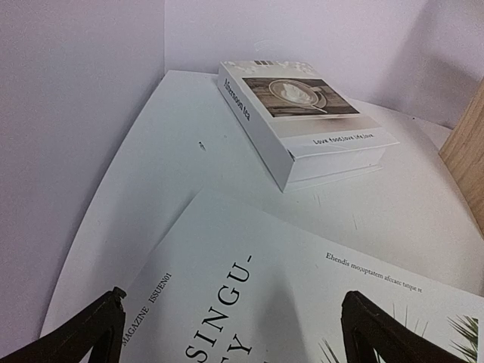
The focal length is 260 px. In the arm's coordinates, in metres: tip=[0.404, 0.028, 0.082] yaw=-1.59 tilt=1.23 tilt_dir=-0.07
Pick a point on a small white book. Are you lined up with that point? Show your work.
Small white book: at (305, 130)
Where the gripper would land if lowered vertically: (224, 329)
Error right in the picture ~ 0.076 m
Error up in the picture ~ 0.184 m
Picture right, in the arm's axes = (cos(yaw), sin(yaw)) = (cos(-1.59), sin(-1.59)) = (-0.019, -1.000)
Picture up, in the arm's axes = (-sin(yaw), cos(yaw)) = (1.000, -0.019)
Move = error right * picture right + error up * picture up = 0.076 * (-0.019, -1.000) + 0.184 * (1.000, -0.019) = (0.183, -0.079) m
Target = tip + move = (0.404, 0.028) + (0.183, -0.079) = (0.587, -0.051) m
Distance to move = sqrt(0.183**2 + (-0.079)**2) = 0.199 m
Lined up (within 0.02 m)? 0.199 >= 0.02, so no
